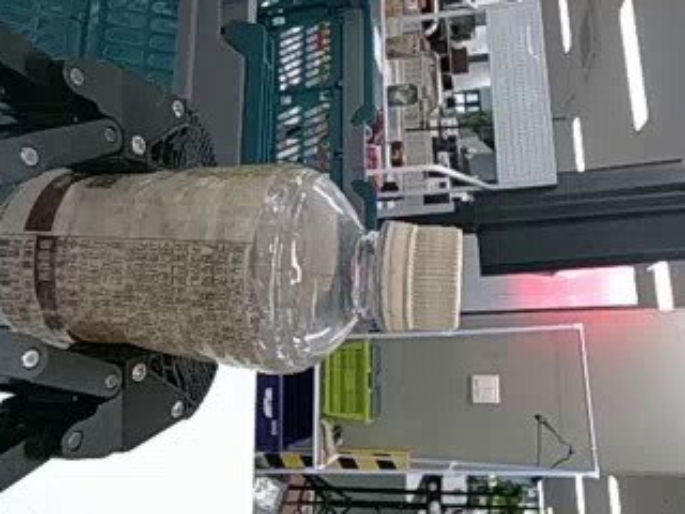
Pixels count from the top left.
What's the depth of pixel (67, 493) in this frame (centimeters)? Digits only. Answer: 43.6
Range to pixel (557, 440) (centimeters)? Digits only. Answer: 195.8
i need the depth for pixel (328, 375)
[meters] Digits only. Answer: 2.010
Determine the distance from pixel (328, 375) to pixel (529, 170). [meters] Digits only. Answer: 1.167
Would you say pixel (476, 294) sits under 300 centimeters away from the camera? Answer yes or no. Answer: Yes.
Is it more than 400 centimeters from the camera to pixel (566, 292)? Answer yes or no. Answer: No.
